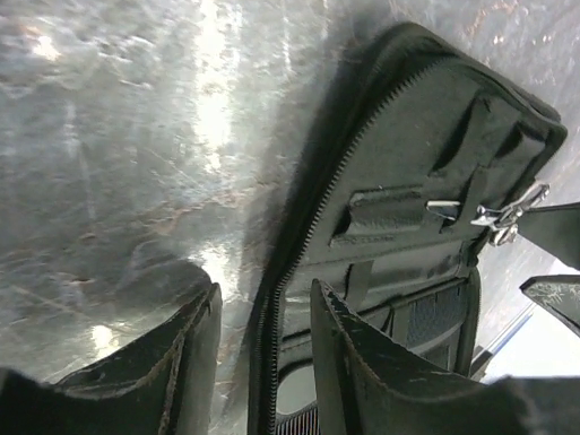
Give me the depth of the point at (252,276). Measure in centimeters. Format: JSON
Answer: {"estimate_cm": 16.1}
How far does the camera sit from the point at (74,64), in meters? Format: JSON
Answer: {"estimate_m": 0.087}
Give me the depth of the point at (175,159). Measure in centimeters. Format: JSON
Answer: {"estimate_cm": 11.4}
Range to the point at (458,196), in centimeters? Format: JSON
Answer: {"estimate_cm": 23.8}
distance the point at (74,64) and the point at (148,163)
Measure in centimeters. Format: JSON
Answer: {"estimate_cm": 2.9}
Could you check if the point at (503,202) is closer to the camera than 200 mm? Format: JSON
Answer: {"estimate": false}
